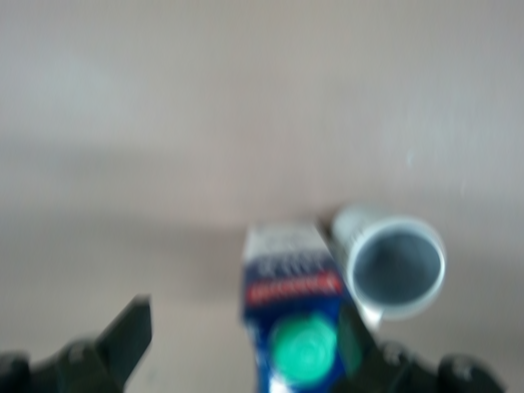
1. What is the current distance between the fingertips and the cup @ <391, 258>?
22.3 cm.
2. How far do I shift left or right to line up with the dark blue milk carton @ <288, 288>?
Right by 2.7 cm.
